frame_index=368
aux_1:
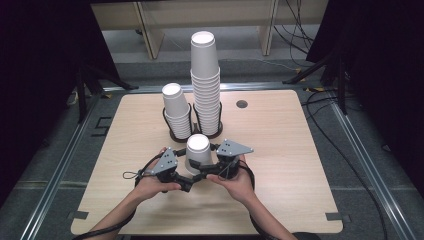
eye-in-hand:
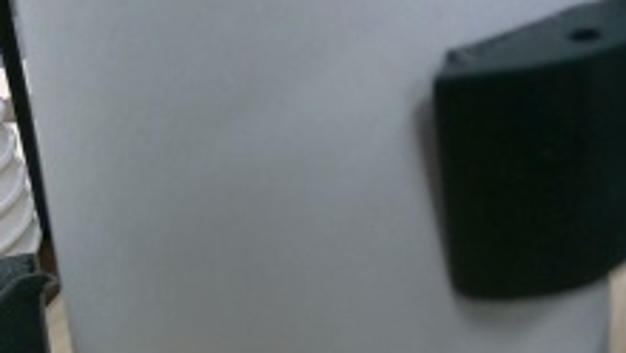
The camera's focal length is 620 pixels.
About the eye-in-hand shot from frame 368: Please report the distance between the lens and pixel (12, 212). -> about 228 millimeters
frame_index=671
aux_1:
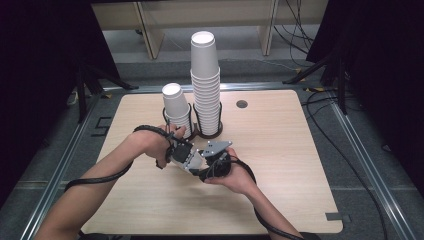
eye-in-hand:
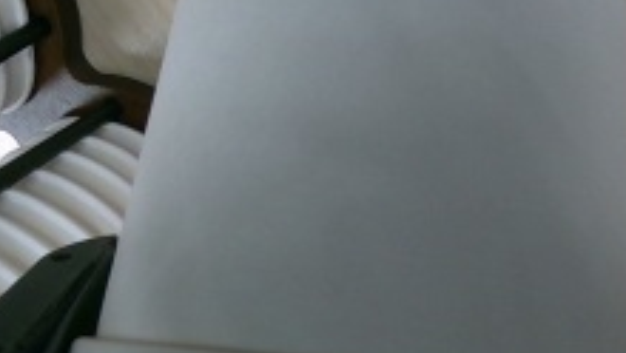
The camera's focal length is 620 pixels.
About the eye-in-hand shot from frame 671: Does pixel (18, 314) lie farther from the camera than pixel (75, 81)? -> nope
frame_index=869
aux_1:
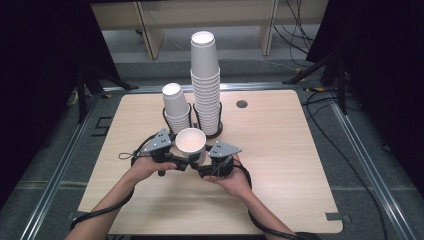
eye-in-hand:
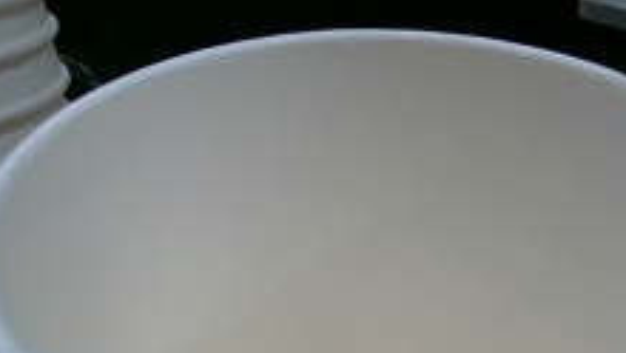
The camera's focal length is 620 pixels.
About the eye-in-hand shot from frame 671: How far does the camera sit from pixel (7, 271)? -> about 165 millimeters
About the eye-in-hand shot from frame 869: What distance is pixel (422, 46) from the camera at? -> about 96 millimeters
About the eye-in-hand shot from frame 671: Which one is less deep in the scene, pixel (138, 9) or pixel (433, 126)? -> pixel (433, 126)
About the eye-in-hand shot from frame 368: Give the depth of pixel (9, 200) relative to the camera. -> about 225 millimeters
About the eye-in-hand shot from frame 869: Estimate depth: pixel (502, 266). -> about 98 millimeters
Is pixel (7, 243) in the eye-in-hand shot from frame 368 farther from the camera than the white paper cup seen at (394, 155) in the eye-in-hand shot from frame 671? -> yep
